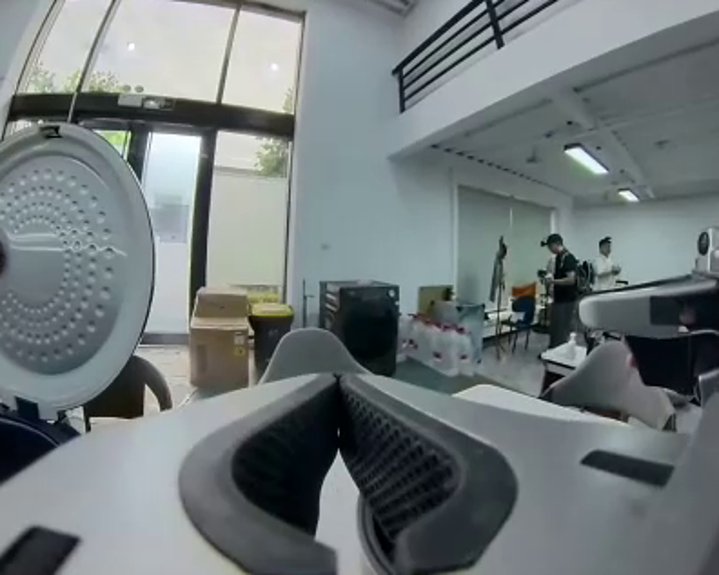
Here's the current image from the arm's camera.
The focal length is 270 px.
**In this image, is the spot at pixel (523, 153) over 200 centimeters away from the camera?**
yes

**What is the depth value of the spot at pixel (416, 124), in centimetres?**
The depth is 298 centimeters.

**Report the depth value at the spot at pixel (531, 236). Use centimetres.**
Estimated at 522 centimeters.

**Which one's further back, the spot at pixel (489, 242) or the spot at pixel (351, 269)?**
The more distant is the spot at pixel (489, 242).

